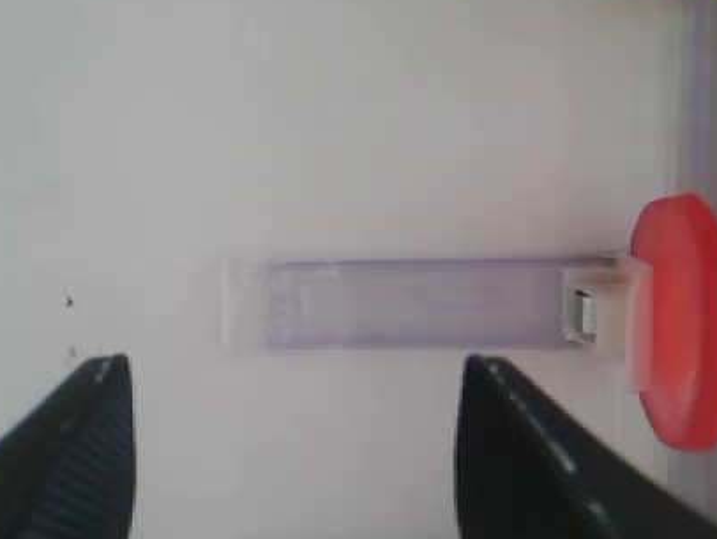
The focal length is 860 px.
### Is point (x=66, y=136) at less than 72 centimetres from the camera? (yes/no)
yes

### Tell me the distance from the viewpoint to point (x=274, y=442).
I'd say 34.5 centimetres.

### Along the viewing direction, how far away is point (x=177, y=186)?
Approximately 32.7 centimetres.

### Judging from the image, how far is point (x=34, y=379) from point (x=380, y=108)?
It's about 17.3 centimetres.

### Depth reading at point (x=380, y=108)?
Around 32.1 centimetres.

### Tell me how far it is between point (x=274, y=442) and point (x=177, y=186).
Around 10.7 centimetres.

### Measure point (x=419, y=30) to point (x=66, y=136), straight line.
Close to 14.0 centimetres.

